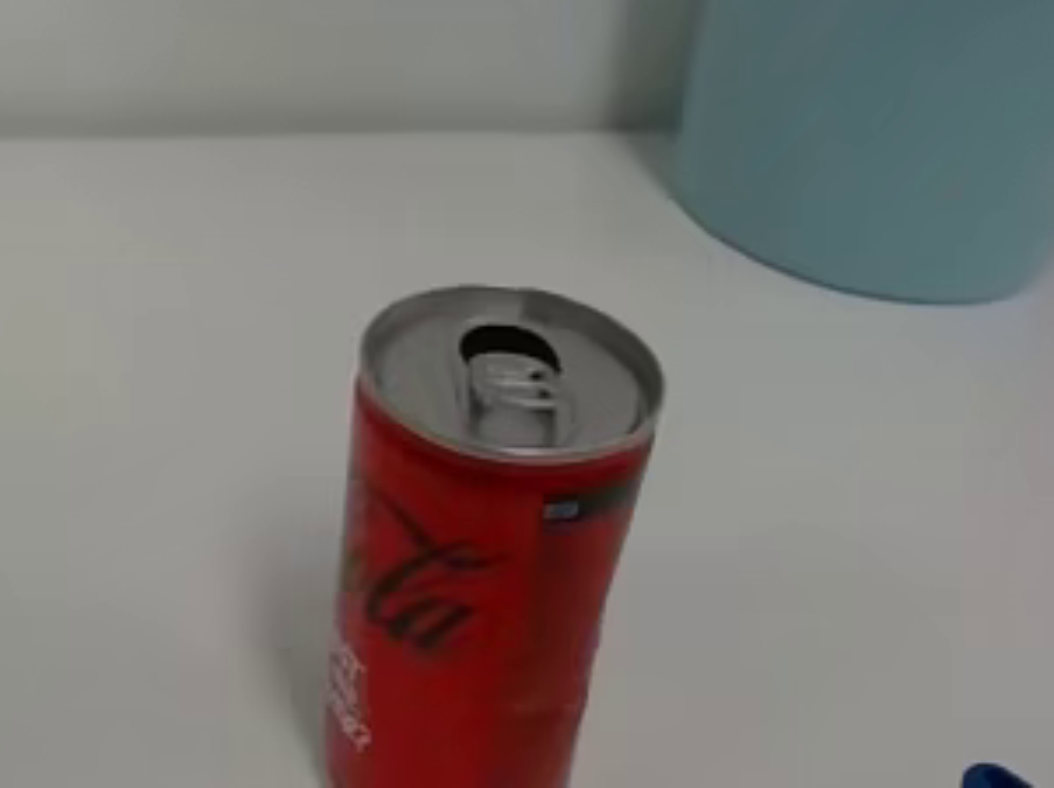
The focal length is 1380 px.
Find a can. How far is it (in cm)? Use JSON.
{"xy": [491, 481], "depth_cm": 22.0}
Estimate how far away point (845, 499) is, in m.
0.382
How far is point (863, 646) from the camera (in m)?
0.329
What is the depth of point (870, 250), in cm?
48.2
